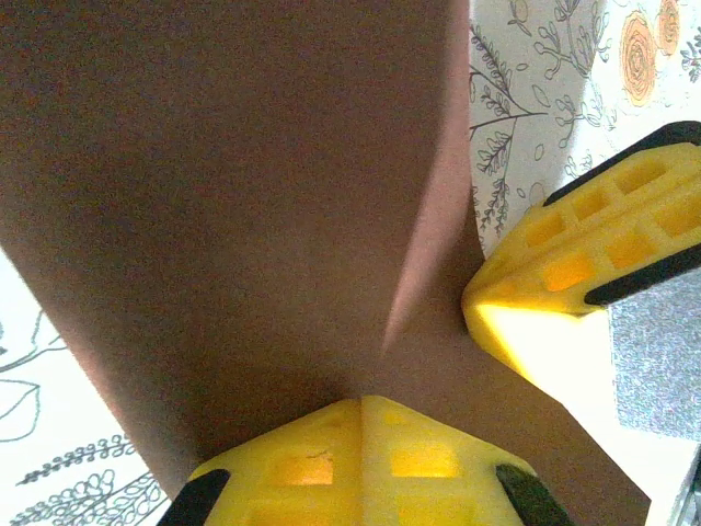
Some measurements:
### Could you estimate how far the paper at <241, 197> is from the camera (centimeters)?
7.4cm.

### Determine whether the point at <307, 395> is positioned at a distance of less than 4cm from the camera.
No.

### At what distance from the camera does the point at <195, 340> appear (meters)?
0.071m.

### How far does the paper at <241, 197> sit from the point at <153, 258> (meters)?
0.018m.

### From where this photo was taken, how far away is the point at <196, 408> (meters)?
0.072m.

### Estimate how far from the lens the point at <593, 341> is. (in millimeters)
83mm.

